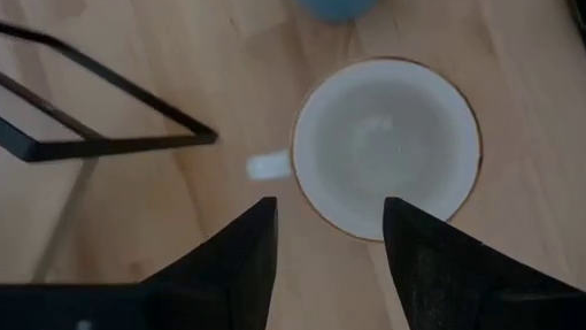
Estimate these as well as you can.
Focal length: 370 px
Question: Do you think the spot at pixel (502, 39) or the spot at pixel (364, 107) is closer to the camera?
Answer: spot at pixel (364, 107)

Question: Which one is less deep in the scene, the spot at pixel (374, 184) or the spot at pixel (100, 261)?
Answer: spot at pixel (374, 184)

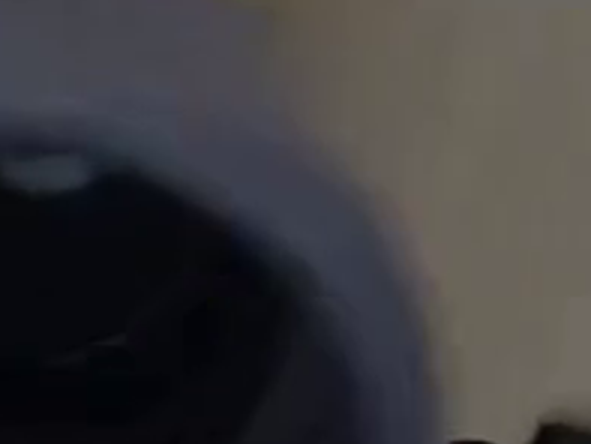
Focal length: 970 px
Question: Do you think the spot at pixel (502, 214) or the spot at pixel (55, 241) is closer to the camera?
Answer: spot at pixel (55, 241)

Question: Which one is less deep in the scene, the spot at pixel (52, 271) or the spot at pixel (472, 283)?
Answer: spot at pixel (52, 271)

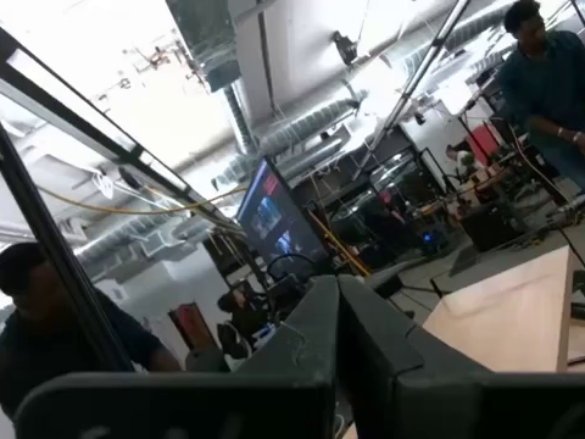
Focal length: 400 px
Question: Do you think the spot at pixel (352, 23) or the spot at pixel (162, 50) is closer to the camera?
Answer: spot at pixel (162, 50)

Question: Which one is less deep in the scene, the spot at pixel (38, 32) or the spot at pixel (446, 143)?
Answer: spot at pixel (38, 32)

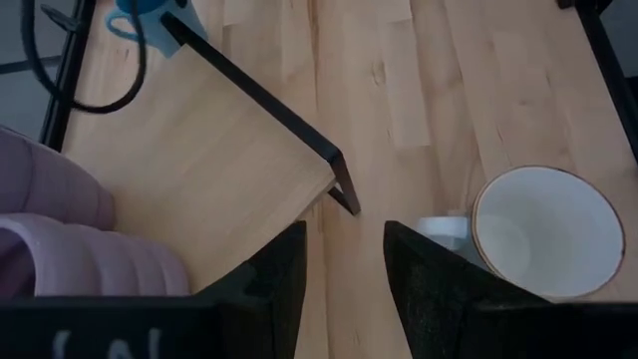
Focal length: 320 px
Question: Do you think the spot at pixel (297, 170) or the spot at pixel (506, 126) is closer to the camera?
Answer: spot at pixel (297, 170)

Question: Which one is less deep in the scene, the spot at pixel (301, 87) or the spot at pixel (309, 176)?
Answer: spot at pixel (309, 176)

